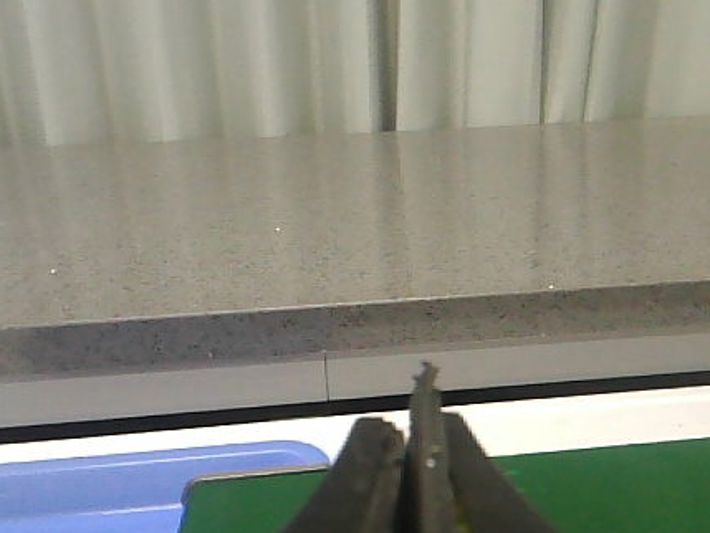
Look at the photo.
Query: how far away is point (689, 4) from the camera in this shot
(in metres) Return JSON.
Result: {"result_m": 1.175}
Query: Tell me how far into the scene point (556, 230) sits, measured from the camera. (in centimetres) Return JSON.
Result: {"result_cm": 74.0}
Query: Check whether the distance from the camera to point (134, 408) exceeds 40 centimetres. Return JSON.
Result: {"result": true}
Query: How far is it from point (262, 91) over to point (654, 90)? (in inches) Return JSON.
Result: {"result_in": 23.5}
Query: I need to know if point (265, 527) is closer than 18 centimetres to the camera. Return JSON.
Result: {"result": false}
